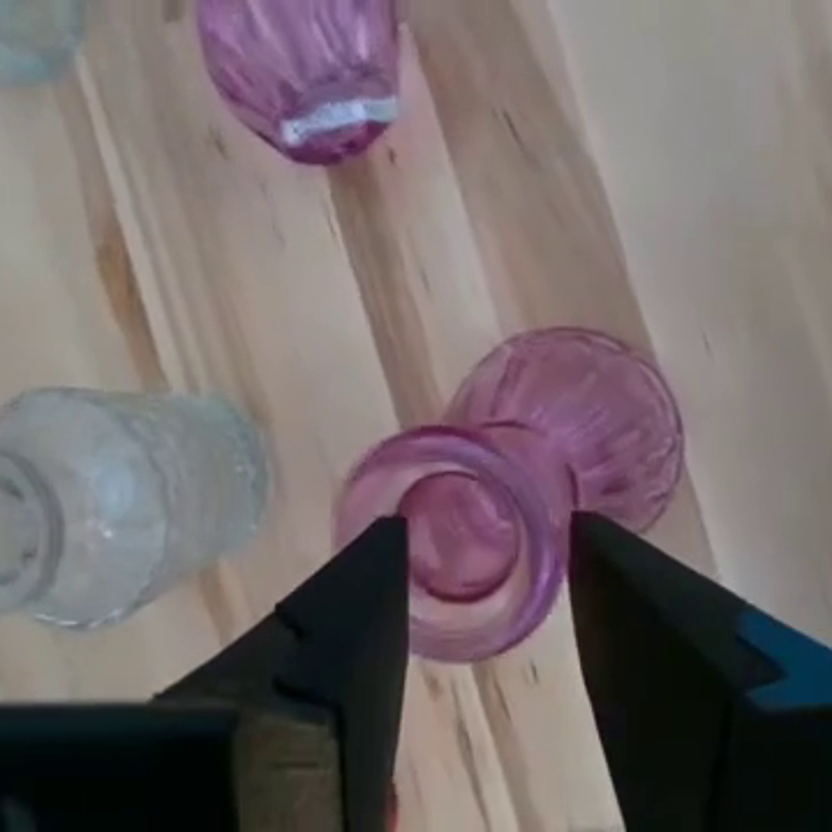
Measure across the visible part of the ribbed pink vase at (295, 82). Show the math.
Physical span ≈ 5.3 cm
Endpoints: (213, 82), (396, 82)
Span in pixels = 396 − 213 = 183 px
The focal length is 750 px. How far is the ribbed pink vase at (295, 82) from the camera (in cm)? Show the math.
Depth = focal length × physical span ÷ span in pixels = 750 × 5.3 ÷ 183 = 21.7 cm
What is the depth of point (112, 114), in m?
0.288
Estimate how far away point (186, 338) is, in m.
0.286
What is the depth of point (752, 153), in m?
0.219
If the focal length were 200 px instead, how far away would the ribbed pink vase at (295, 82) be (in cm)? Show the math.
Depth = focal length × physical span ÷ span in pixels = 200 × 5.3 ÷ 183 = 5.8 cm
